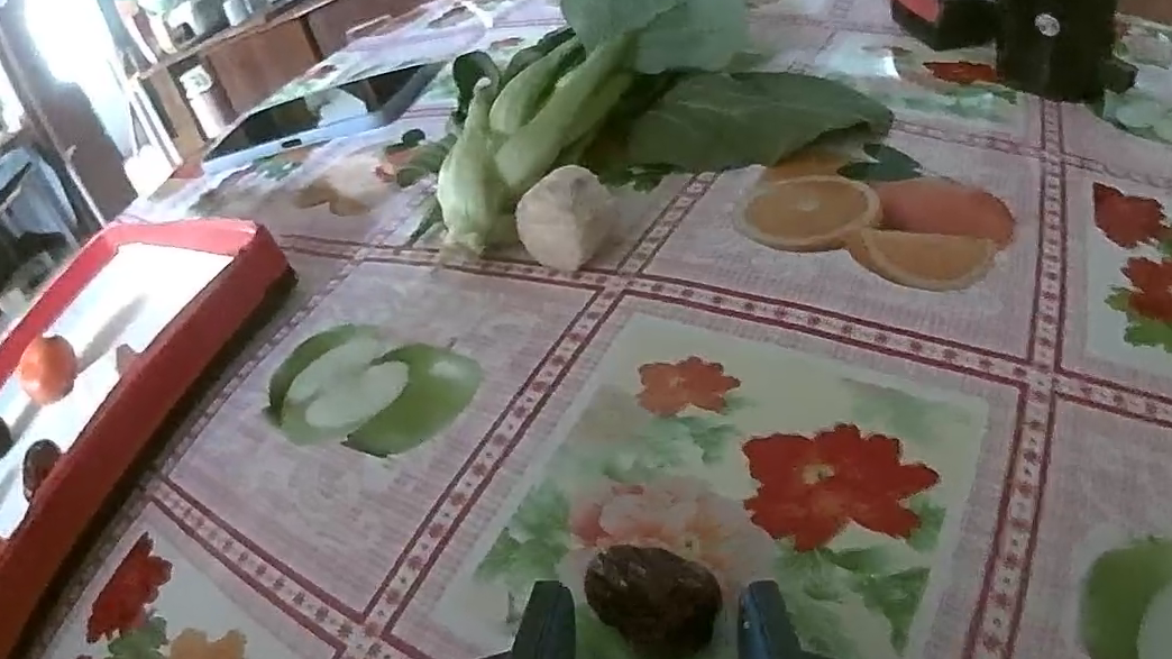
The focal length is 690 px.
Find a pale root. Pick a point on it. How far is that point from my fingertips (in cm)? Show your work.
Where the fingertips would meet: at (653, 614), depth: about 12.9 cm
Pale root: at (567, 216), depth: about 19.8 cm
Forward = object depth - fingertip depth = 19.8 - 12.9 = 6.9 cm
Right of the fingertips: about -2.5 cm
Down from the fingertips: about -9.8 cm
Straight-line distance = sqrt(forward^2 + right^2 + down^2) = sqrt(6.9^2 + (-2.5)^2 + (-9.8)^2) = 12.2 cm
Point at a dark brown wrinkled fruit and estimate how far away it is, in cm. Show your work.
Position in the image: (655, 600)
Edge pixels: (584, 578), (716, 626)
Span in the image = sqrt((716 - 584)^2 + (626 - 578)^2) = 140 px
Physical span: about 2.6 cm
Distance from the camera = focal length * physical span / span in the image = 690 * 2.6 / 140 = 12.8 cm
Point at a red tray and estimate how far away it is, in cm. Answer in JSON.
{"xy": [103, 422], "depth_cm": 17.4}
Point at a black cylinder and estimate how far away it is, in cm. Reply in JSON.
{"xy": [1059, 19], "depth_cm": 21.8}
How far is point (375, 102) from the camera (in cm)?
35.9
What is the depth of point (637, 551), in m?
0.13
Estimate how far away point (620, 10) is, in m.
0.26
